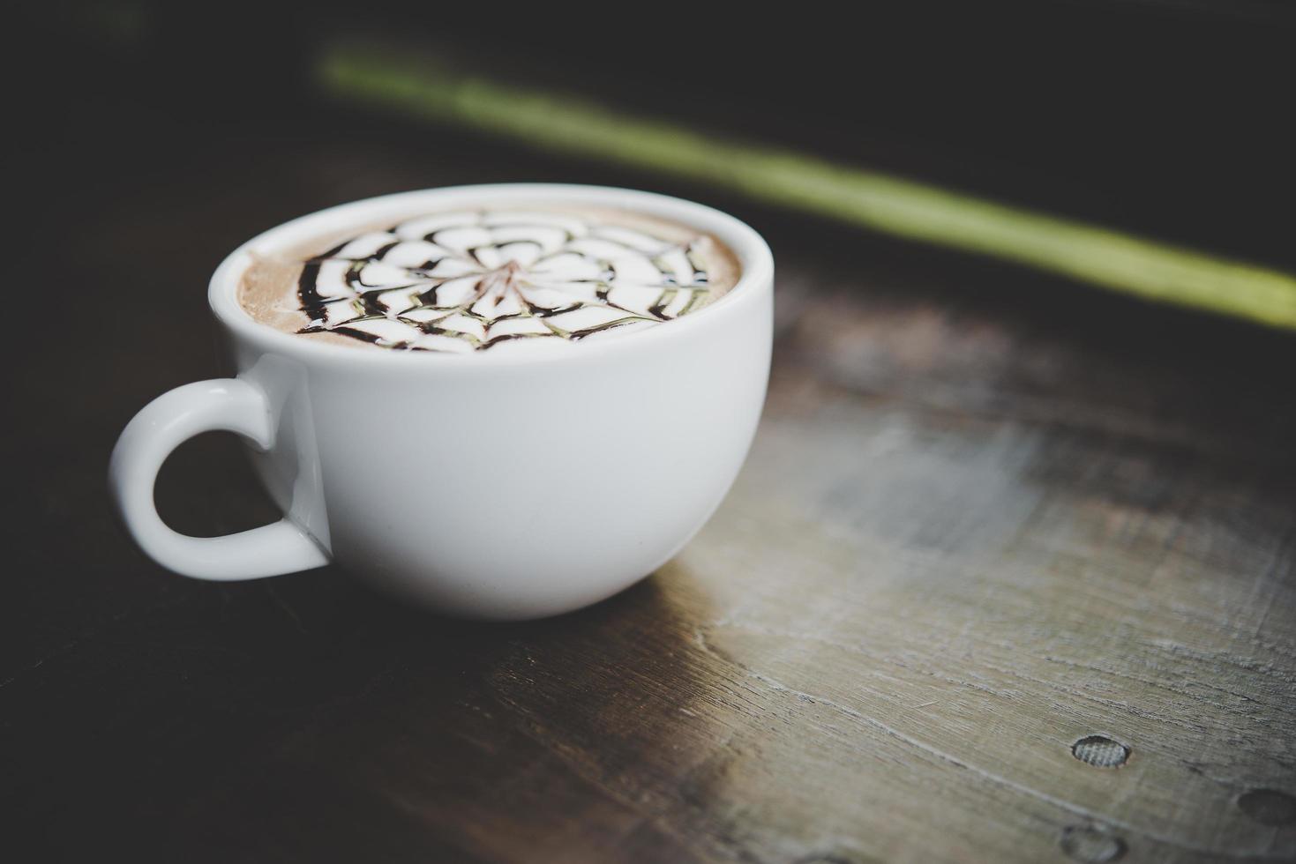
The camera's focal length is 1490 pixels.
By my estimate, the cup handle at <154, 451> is 262 millimetres from the camera.
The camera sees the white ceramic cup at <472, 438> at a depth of 256 millimetres.
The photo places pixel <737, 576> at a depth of 308 millimetres.
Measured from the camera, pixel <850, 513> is 330 millimetres away.
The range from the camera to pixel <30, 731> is 264 millimetres.
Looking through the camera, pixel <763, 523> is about 327 millimetres away.
